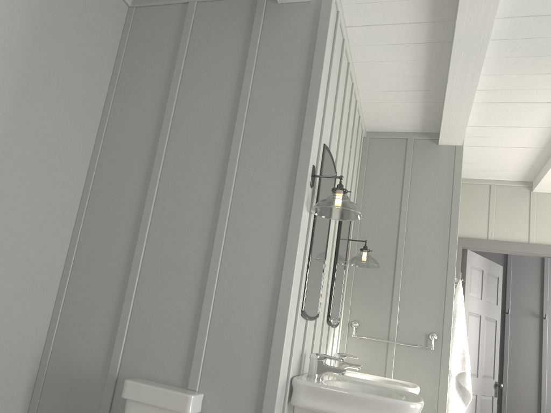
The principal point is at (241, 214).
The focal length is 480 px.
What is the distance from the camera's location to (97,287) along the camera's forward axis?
7.59ft

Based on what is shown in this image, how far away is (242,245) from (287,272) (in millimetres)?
246

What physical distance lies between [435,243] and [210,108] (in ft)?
6.93

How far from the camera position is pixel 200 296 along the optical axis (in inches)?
83.8

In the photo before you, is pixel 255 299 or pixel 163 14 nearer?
pixel 255 299

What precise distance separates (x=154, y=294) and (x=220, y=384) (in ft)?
1.67

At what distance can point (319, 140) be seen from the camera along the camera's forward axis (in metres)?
2.32

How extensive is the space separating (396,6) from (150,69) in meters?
1.32

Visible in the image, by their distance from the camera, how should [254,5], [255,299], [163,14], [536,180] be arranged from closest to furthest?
1. [255,299]
2. [254,5]
3. [163,14]
4. [536,180]

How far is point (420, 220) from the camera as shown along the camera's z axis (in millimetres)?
3621

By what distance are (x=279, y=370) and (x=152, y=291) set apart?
0.70m

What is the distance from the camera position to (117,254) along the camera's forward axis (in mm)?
2326

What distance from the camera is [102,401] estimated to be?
213cm

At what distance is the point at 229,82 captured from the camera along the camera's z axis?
2.38 m

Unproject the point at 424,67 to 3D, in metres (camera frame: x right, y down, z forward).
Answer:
(1.12, -0.90, 2.91)

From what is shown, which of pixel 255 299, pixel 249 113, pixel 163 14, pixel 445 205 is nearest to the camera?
pixel 255 299

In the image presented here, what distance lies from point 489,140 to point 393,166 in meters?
0.76

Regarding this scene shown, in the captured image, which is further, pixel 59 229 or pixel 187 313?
pixel 59 229

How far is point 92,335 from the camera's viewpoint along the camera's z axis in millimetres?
2252

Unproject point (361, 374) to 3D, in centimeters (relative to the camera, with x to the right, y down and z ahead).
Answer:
(80, 108, 320)

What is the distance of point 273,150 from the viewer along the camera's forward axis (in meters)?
2.21

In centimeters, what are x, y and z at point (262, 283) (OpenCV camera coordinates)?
(9, 30, 205)

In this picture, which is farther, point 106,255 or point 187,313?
point 106,255
